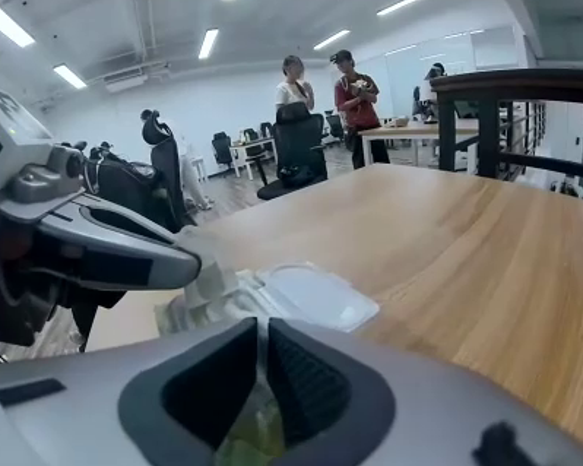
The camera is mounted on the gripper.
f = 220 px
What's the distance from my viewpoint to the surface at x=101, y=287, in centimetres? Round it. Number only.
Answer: 10
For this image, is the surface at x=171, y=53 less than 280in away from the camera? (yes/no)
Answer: Yes.
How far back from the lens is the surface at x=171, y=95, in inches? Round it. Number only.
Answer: 166
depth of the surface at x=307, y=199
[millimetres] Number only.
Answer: 524
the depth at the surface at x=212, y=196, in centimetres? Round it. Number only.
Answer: 398
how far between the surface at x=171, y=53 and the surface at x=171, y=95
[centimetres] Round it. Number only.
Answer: 107
